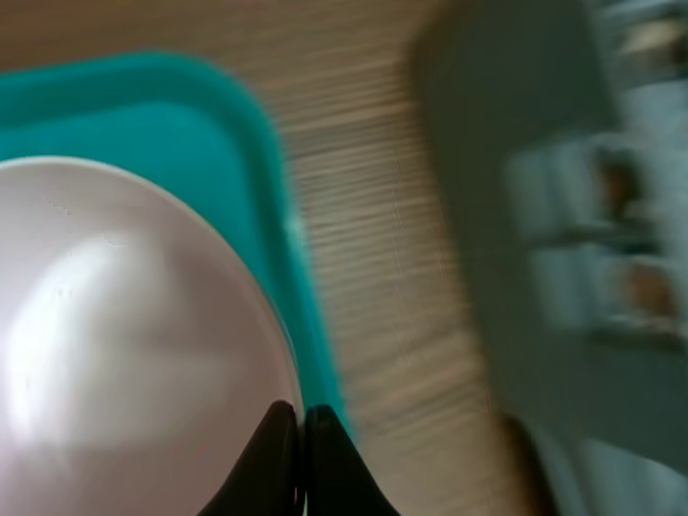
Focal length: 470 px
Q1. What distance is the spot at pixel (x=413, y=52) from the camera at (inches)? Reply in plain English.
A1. Along the camera's viewing axis, the spot at pixel (x=413, y=52) is 8.1 in out.

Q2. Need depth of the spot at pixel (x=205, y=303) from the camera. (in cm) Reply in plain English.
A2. Seen from the camera, the spot at pixel (x=205, y=303) lies at a depth of 12.9 cm.

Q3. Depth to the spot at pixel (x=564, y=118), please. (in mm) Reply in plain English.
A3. From the lens, the spot at pixel (x=564, y=118) is about 135 mm away.

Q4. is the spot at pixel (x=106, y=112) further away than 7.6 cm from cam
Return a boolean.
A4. true

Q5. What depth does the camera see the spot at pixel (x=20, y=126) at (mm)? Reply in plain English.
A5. The spot at pixel (x=20, y=126) is at a depth of 168 mm.

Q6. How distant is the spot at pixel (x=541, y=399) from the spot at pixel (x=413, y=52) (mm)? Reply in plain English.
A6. Measured point to point, the spot at pixel (x=413, y=52) and the spot at pixel (x=541, y=399) are 150 mm apart.

